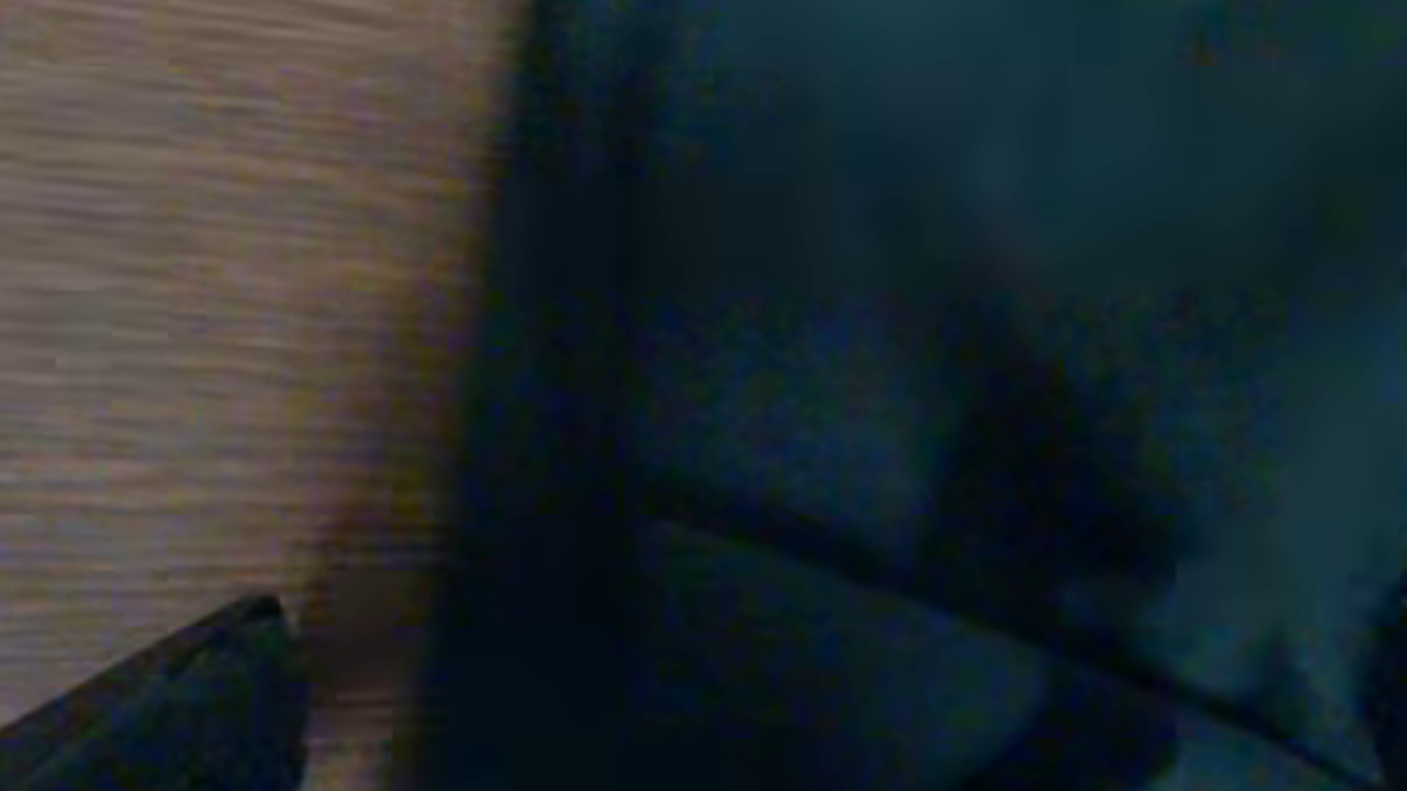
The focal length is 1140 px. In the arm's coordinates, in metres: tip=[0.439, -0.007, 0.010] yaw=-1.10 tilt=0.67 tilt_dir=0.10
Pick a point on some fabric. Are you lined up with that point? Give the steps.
Fabric: at (1216, 225)
Where the gripper would land if it went straight down: (778, 618)
Gap right in the picture ≈ 0.051 m
Gap up in the picture ≈ 0.043 m
Picture right, in the arm's axes = (cos(yaw), sin(yaw)) = (cos(-1.10), sin(-1.10)) = (0.454, -0.891)
Picture up, in the arm's axes = (-sin(yaw), cos(yaw)) = (0.891, 0.454)
Move = gap right * picture right + gap up * picture up = 0.051 * (0.454, -0.891) + 0.043 * (0.891, 0.454) = (0.061, -0.026) m
Goal = tip + move = (0.439, -0.007) + (0.061, -0.026) = (0.500, -0.033) m
Distance to move = sqrt(0.061^2 + (-0.026)^2) = 0.066 m
Lined up (within 0.02 m)? 0.066 >= 0.02, so no
